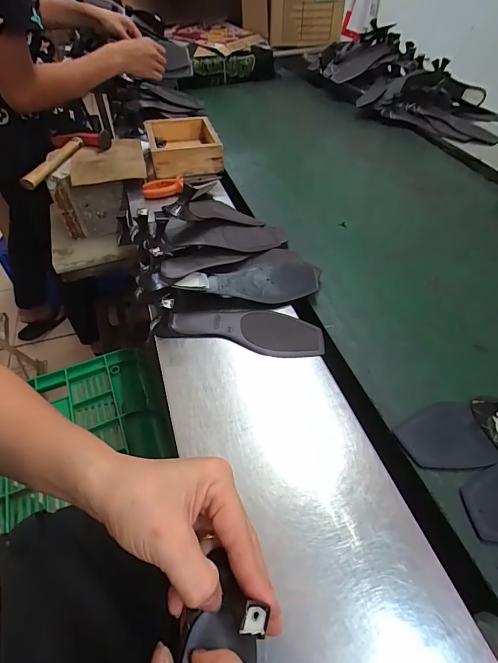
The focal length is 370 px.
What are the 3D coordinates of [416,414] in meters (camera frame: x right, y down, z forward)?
(0.198, 0.098, 0.432)

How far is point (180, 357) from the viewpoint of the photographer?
0.473m

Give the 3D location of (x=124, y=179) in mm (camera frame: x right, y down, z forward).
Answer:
(-259, -318, 766)

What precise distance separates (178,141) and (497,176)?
76.2 cm

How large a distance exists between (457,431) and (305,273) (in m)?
0.294

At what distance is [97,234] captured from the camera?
34.08 inches

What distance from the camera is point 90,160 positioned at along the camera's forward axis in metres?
0.798

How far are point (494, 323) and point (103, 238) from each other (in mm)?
805

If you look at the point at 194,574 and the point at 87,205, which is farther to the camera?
the point at 87,205

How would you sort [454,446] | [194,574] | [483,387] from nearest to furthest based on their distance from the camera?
[194,574] → [454,446] → [483,387]

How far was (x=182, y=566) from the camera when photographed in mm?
203

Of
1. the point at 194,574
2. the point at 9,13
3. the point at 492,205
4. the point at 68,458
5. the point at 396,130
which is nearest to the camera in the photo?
the point at 194,574

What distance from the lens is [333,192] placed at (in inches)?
31.94

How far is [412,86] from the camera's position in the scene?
105.9 centimetres

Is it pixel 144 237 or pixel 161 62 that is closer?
pixel 144 237

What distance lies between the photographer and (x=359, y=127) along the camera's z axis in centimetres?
110.9

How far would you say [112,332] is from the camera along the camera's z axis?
1530 mm

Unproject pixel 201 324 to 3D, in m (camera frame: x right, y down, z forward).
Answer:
(-0.064, -0.009, 0.501)

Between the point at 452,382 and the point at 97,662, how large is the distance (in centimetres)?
46.0

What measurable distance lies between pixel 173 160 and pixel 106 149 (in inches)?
6.27

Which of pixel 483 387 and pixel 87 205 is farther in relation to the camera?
pixel 87 205

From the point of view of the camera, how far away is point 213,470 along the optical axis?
9.34 inches

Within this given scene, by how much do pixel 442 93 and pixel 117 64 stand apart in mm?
889
